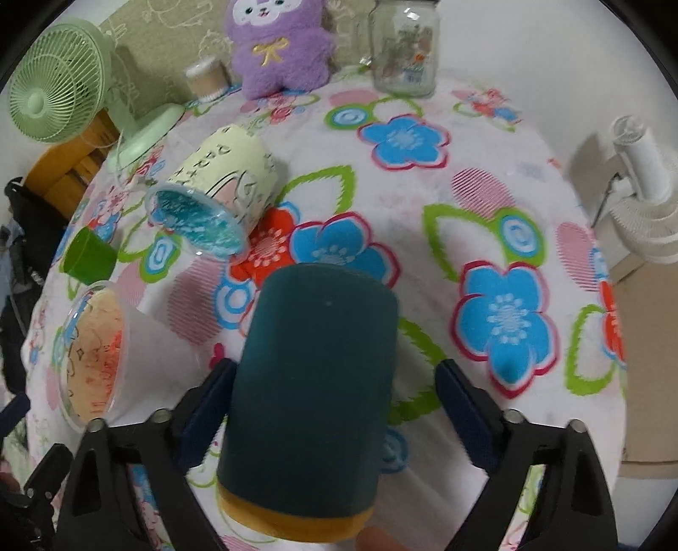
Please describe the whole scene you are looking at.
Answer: A table covered with a bright floral cloth holds several cups lying on their sides, along with a small green container. Towards the back are a plush toy, a glass jar and a green fan, and a white fan is off to the right. Dark gripper jaws reach in from the bottom of the view.
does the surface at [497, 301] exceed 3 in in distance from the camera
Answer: yes
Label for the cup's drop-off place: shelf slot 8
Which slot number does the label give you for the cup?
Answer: Slot 8
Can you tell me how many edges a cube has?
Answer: A cube has twelve edges.
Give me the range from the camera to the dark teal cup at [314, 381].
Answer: about 3.1 in
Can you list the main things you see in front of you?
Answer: cups, plush toy, fans, glass jar, flowered tablecloth
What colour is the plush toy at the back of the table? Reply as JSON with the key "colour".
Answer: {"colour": "purple"}
